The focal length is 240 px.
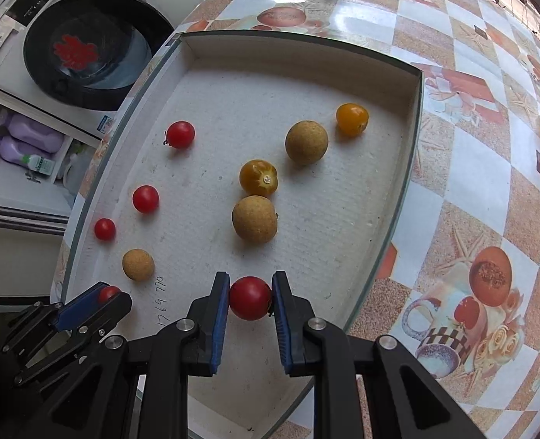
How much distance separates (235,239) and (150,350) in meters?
0.10

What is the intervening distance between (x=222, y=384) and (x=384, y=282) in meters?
0.13

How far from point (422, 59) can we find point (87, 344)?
326 mm

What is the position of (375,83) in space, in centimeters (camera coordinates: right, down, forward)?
(8.0, -9.9, 14.2)

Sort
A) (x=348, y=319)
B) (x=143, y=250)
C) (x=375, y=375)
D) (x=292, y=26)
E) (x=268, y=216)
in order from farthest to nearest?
(x=292, y=26), (x=143, y=250), (x=268, y=216), (x=348, y=319), (x=375, y=375)

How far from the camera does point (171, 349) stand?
2.41 inches

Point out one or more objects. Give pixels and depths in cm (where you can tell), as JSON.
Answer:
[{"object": "tray", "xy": [416, 118], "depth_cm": 11.1}, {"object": "brown longan", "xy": [138, 264], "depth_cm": 14.7}, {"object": "washing machine", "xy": [74, 45]}]

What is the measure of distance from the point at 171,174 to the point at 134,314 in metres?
0.12

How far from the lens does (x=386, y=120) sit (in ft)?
0.47

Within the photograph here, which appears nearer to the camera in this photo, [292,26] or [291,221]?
[291,221]

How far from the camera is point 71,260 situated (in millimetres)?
155

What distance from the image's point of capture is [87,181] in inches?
8.19

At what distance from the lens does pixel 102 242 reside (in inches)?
7.19

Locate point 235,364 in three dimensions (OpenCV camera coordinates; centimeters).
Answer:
(-2.2, 10.0, 14.0)

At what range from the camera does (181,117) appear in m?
0.18

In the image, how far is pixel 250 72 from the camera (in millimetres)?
172

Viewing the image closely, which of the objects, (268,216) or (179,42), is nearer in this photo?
(268,216)

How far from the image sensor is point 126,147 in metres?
0.17
